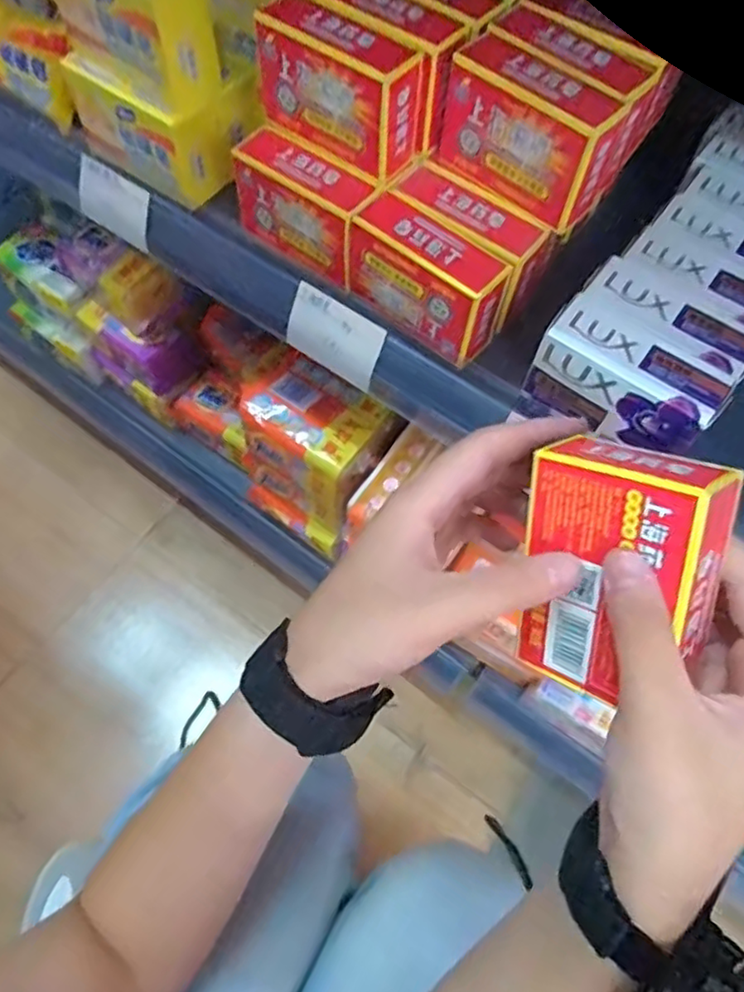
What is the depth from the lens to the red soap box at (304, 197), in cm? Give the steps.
Opposite edges: (263, 125), (345, 288)
Real size across the line of sight ≈ 11.3 cm
Size in pixels = sqrt((345 - 263)^2 + (288 - 125)^2) = 182 px
Focal length ≈ 630 px
Depth = focal length * real size / size in pixels = 630 * 11.3 / 182 = 39.1 cm
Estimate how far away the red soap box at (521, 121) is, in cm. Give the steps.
Opposite edges: (450, 72), (618, 174)
Real size across the line of sight ≈ 10.8 cm
Size in pixels = sqrt((618 - 450)^2 + (174 - 72)^2) = 197 px
Depth = focal length * real size / size in pixels = 630 * 10.8 / 197 = 34.5 cm
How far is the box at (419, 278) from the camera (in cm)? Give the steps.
Opposite edges: (348, 232), (498, 328)
Real size across the line of sight ≈ 10.4 cm
Size in pixels = sqrt((498 - 348)^2 + (328 - 232)^2) = 178 px
Depth = focal length * real size / size in pixels = 630 * 10.4 / 178 = 36.8 cm
